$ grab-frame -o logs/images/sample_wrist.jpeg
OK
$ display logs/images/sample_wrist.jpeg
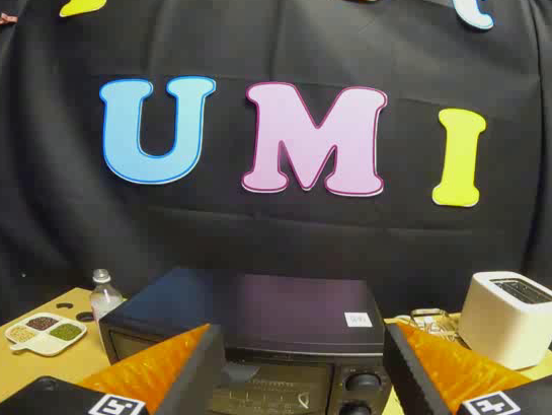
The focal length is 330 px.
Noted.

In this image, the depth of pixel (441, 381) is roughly 85 mm.
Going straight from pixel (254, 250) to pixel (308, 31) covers 685 mm.
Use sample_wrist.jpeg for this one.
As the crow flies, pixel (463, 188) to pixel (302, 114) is 507 mm.
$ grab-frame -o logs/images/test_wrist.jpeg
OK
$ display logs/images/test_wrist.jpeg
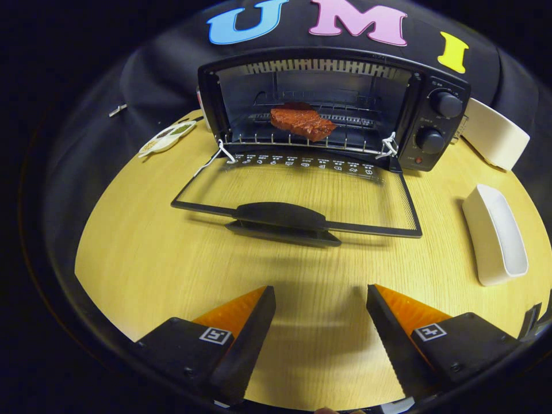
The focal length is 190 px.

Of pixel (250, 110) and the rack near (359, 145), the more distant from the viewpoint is pixel (250, 110).
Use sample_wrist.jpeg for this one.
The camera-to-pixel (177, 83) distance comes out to 796 mm.
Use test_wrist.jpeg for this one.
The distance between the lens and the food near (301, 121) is 214 mm.
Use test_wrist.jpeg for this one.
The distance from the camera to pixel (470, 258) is 117 mm.
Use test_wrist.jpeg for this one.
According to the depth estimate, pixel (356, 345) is 103 mm from the camera.
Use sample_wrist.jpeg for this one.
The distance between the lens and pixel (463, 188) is 827 mm.
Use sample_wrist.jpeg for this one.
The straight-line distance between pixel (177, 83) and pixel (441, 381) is 894 mm.
